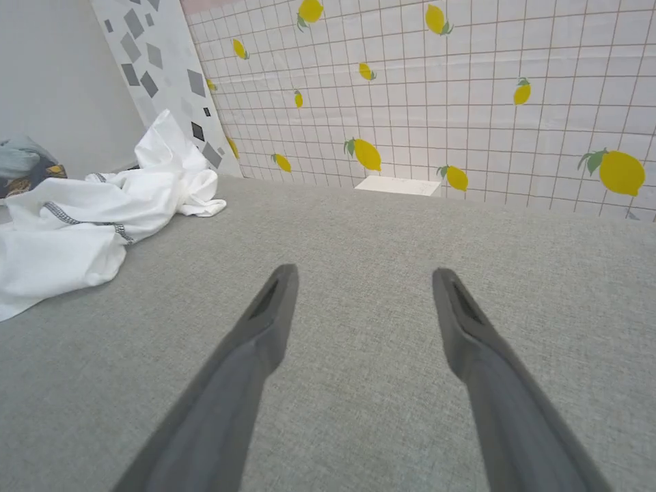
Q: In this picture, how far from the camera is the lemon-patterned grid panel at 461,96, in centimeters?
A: 70.8 cm
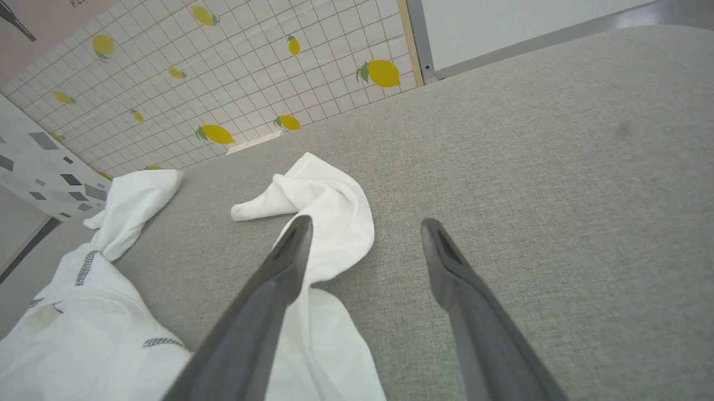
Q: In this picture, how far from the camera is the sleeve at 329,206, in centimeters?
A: 20.9 cm
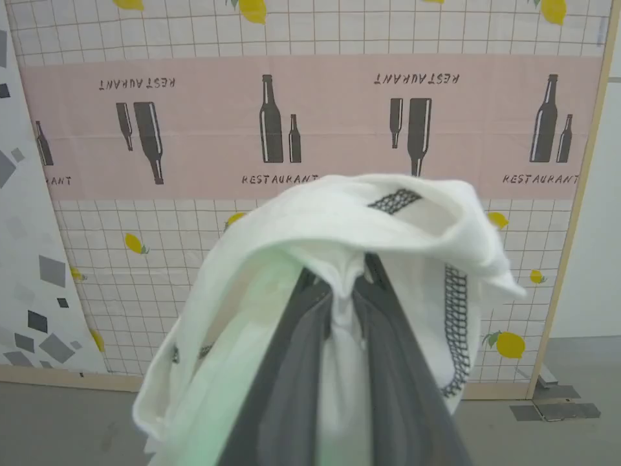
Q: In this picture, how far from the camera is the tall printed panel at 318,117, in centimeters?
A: 66.2 cm
